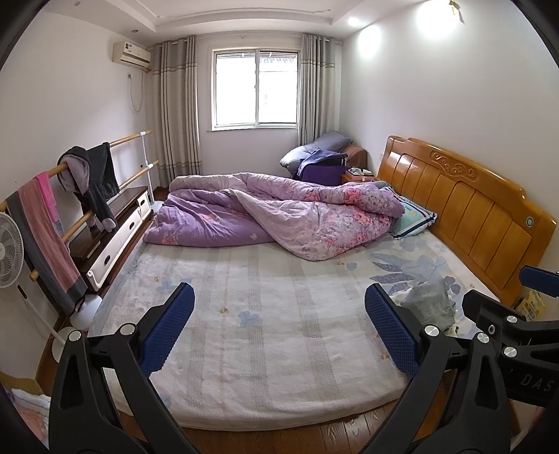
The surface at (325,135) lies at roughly 3.068 metres from the camera.
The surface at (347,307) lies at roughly 0.836 metres from the camera.
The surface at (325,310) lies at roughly 0.826 metres from the camera.
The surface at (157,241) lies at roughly 1.139 metres from the camera.
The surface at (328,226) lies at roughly 1.186 metres from the camera.
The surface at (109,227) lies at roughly 1.421 metres from the camera.
